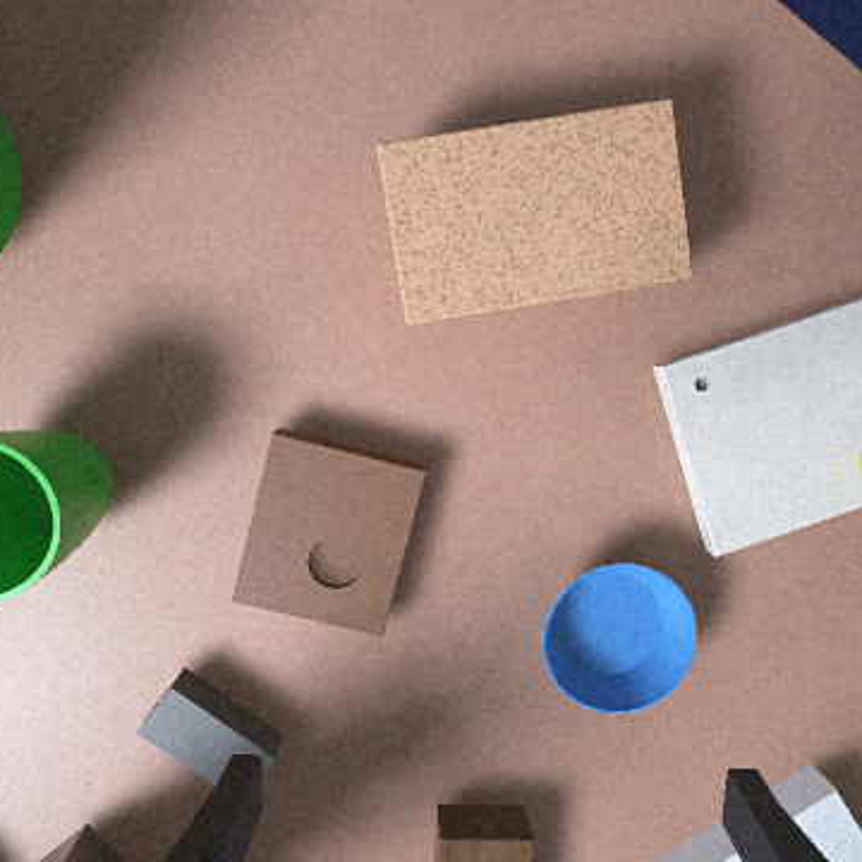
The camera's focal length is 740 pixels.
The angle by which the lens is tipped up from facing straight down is 7 deg.
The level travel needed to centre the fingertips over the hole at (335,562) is 4.4 cm.
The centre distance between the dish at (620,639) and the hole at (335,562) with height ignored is 10.7 cm.
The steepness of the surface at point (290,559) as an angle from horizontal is 0 deg.
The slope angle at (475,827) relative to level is 89 deg.
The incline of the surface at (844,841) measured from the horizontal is 0 deg.
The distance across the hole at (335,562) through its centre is 1.9 cm.
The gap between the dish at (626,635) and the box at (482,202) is 9.5 cm.
